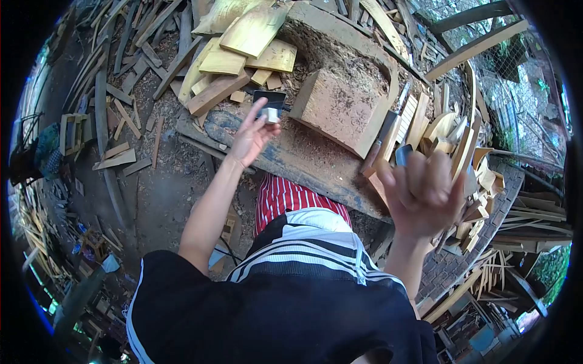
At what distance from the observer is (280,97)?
54.0 centimetres

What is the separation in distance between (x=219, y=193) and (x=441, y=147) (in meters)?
0.722

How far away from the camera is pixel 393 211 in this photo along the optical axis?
0.199m

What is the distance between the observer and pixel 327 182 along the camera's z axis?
0.677 meters

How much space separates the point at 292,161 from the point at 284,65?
0.319 meters

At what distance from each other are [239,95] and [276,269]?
0.515 metres

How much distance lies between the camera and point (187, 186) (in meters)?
1.238

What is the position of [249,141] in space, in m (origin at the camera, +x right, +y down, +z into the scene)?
(-0.093, -0.087, 0.380)

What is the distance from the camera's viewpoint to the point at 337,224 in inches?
15.72

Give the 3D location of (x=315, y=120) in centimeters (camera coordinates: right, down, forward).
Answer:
(5.5, -15.3, 44.4)

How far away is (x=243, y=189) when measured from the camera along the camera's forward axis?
1.293 metres

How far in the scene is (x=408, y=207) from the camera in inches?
6.53

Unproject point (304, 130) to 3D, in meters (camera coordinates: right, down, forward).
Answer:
(0.038, -0.173, 0.607)

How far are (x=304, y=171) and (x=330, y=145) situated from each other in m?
0.130

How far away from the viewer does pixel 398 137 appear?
0.609 meters

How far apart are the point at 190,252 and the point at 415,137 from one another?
80.1cm

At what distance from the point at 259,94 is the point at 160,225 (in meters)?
1.523

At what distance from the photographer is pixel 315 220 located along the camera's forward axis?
39.5cm
